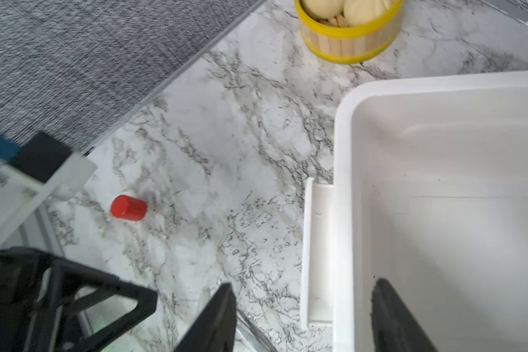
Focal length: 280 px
Operator: how much left or right till im lined up with the red cap
Answer in centimeters.
Robot: left by 22.6 centimeters
Operator: Is the gripper going to be short of the red cap even after moving 33 centimeters in the direction it points? Answer yes or no.
Robot: no
Operator: whats the distance to the white bin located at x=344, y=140 from the gripper fingers
Answer in centimeters.
Robot: 13.3 centimeters
